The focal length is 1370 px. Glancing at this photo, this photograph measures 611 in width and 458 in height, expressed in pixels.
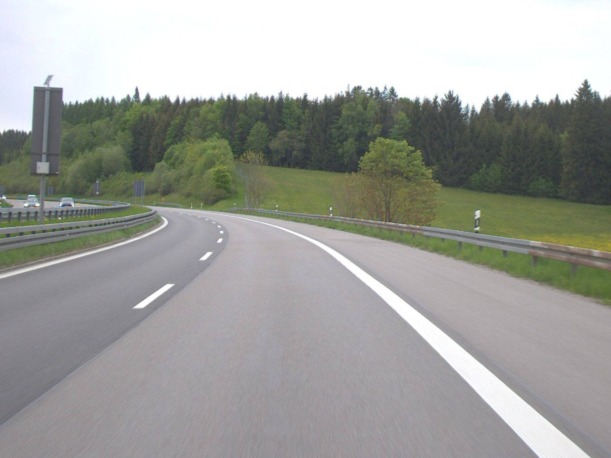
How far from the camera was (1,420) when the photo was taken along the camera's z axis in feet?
31.9

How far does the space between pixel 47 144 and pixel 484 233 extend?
61.0ft

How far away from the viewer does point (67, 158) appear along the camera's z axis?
4989 centimetres

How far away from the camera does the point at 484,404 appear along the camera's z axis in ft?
34.1

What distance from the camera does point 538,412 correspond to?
9984mm

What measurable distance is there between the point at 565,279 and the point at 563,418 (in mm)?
16880

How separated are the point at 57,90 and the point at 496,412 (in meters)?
41.6

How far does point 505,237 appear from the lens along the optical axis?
3519 centimetres

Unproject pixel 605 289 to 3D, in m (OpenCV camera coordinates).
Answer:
(4.99, 1.00, 22.79)

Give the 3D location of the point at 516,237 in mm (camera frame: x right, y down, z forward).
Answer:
(5089, 213, 33152)

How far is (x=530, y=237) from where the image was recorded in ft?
102

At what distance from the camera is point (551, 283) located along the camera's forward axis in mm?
25889

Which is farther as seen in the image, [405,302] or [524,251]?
[524,251]

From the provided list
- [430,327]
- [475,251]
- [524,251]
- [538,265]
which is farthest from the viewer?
[475,251]

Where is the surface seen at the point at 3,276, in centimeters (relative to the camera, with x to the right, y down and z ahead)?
(-618, 97, 2822)

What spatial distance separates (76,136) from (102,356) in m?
36.7

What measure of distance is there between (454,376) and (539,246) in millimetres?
18886

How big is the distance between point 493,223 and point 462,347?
23831mm

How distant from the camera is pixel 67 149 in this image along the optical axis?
164ft

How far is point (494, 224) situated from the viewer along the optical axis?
38015mm

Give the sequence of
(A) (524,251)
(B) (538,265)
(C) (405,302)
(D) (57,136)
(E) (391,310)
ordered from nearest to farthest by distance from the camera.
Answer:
(E) (391,310)
(C) (405,302)
(B) (538,265)
(A) (524,251)
(D) (57,136)

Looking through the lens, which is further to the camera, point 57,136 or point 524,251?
point 57,136
